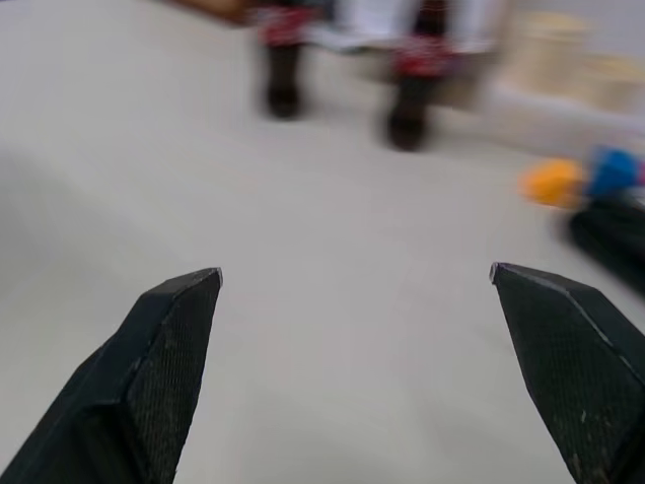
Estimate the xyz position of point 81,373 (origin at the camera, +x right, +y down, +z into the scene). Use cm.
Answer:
(-3.7, 2.0, 6.0)

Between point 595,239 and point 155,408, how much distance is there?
1.105 feet

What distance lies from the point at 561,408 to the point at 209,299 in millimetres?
77

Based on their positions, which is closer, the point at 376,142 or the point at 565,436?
the point at 565,436

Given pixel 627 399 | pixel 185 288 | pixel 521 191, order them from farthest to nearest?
pixel 521 191 > pixel 185 288 > pixel 627 399

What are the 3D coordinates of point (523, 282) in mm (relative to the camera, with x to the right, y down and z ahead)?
(46, 9, 90)

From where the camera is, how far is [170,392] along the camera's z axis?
0.069m

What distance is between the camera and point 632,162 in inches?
13.78

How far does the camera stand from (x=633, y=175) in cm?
34.3

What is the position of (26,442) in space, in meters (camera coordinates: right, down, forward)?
(-0.041, 0.028, 0.054)

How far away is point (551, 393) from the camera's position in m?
0.076

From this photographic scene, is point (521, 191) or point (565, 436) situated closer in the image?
point (565, 436)

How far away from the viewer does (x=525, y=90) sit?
0.410m

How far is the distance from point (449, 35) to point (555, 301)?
33.3 centimetres

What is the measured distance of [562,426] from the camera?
73 millimetres

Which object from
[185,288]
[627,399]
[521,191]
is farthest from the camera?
[521,191]

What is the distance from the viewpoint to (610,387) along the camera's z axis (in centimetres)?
6.2

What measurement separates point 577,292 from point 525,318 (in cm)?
1.5

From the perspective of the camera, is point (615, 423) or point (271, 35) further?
point (271, 35)

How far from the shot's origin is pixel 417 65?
1.168ft

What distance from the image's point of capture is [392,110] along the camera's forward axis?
0.391 metres
